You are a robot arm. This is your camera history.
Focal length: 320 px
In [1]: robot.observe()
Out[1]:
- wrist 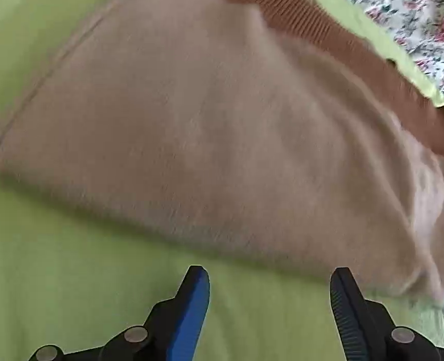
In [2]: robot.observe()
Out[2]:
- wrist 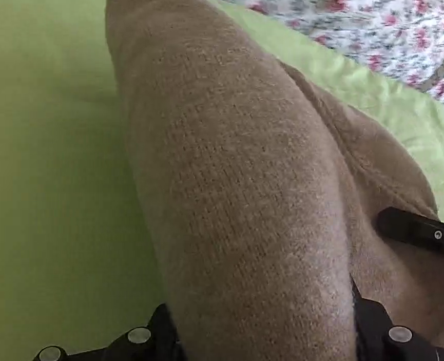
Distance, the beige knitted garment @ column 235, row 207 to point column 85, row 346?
Estimated: 14.2 cm.
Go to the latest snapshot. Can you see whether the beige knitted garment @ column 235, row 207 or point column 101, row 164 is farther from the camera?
Point column 101, row 164 sits farther back.
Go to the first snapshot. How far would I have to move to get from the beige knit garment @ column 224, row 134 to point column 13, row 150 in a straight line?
10.6 cm or so.
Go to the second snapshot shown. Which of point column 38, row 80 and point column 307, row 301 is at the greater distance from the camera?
I'd go with point column 38, row 80.
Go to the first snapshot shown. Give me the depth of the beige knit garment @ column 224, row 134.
About 16.8 cm from the camera.
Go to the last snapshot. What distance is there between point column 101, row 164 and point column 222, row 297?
approx 18.0 cm
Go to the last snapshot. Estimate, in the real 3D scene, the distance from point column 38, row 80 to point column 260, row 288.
Around 26.5 cm.
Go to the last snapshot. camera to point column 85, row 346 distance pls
About 15.6 cm from the camera.
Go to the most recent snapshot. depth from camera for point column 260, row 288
It's 7.6 cm away.
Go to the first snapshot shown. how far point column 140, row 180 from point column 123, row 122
Just about 2.9 cm.
